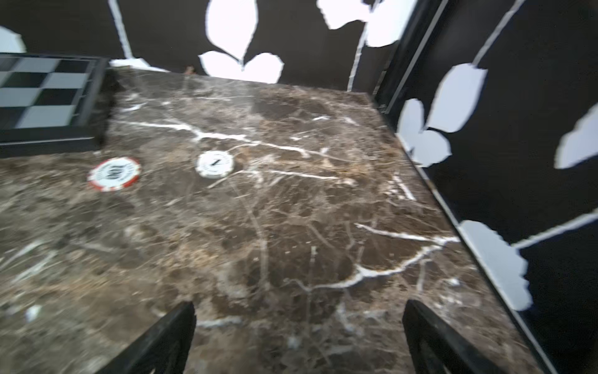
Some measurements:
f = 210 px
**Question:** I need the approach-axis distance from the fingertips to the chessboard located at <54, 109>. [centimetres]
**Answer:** Close to 14.7 centimetres.

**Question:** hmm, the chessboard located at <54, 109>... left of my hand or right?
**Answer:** Hmm, left.

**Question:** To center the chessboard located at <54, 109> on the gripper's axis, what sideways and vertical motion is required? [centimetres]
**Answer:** It's 23.2 centimetres to the left and 6.4 centimetres up in the gripper's frame.

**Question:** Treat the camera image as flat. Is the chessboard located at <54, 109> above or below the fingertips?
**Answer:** The chessboard located at <54, 109> appears above the fingertips in the camera image.

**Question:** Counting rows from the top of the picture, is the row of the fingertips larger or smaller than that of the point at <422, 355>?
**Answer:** The row number is smaller for the fingertips.

